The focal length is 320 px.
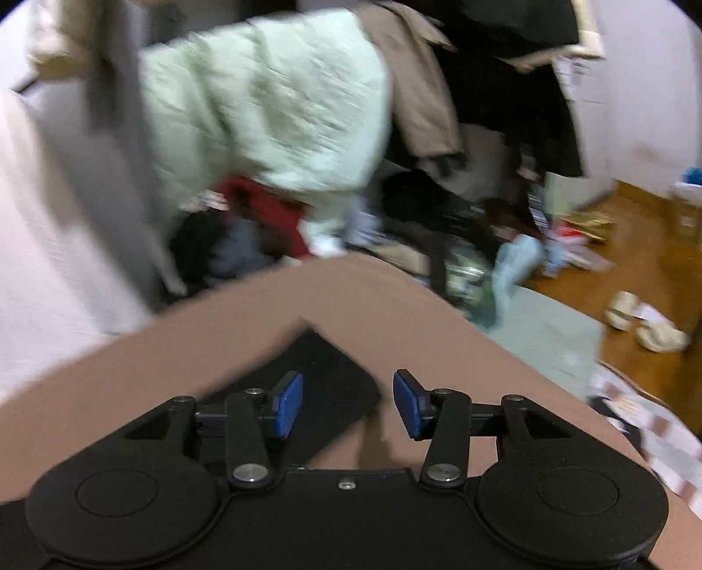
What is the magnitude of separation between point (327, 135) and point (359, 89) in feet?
0.423

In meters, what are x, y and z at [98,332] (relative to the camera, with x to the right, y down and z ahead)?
(-0.453, 0.047, 0.471)

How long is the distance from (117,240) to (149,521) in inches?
27.71

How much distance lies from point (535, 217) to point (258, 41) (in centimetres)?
148.0

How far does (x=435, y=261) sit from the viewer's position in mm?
1048

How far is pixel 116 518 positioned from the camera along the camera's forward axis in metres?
0.037

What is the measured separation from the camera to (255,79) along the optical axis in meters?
0.513

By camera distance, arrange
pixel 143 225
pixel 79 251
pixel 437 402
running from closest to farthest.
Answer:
pixel 437 402 < pixel 79 251 < pixel 143 225

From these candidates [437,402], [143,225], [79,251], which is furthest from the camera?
[143,225]

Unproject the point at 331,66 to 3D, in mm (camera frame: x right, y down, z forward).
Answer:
(-32, -490, 536)

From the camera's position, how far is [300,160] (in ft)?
2.087

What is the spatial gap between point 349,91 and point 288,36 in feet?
0.589

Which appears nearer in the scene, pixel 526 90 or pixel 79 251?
pixel 79 251

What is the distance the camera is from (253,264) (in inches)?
25.46

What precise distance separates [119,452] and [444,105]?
91.0 cm

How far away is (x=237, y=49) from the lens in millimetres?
455

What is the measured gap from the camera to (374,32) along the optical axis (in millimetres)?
569

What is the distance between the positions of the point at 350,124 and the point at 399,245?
0.525m

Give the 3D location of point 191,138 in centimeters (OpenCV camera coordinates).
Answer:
(-30.1, -32.7, 52.3)

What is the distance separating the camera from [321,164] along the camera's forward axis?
2.130 ft

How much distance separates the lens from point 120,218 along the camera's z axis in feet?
1.801

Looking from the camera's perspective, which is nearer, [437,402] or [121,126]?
[437,402]

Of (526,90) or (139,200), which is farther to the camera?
(526,90)
